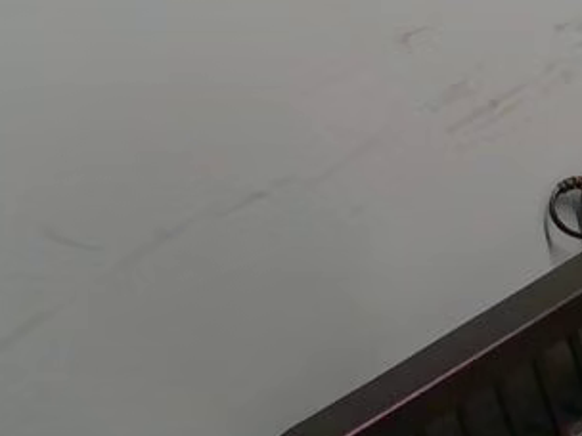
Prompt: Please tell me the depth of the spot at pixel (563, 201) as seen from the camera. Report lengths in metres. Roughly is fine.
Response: 0.49 metres

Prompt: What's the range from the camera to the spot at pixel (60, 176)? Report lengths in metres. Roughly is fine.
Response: 0.38 metres

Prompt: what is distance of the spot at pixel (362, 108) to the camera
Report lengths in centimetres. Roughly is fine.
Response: 43 centimetres

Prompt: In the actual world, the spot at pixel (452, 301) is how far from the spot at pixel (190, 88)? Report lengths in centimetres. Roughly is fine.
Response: 21 centimetres

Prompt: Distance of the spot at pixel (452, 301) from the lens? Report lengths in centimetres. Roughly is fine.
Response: 48 centimetres

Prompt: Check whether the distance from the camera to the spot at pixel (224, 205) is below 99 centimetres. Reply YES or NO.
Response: YES

